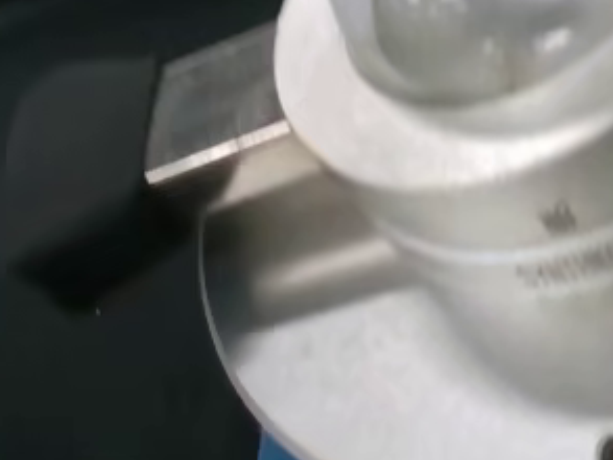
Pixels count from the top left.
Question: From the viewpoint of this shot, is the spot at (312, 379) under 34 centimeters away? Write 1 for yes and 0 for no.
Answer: 1

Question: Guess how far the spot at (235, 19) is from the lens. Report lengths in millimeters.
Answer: 417 millimeters from the camera.

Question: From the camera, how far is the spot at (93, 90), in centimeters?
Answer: I'd estimate 22.3 centimeters.

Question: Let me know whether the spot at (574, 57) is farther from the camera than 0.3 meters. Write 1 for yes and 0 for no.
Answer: 0

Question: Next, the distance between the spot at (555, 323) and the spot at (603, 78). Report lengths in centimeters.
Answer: I get 3.8 centimeters.

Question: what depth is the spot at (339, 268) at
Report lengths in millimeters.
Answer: Its depth is about 206 millimeters.

